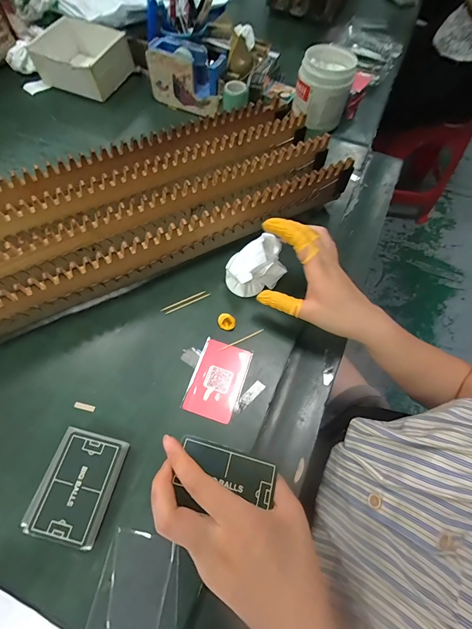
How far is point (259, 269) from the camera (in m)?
0.350
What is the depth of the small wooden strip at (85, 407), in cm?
32.3
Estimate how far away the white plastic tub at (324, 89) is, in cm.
54.5
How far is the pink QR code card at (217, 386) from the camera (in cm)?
34.1
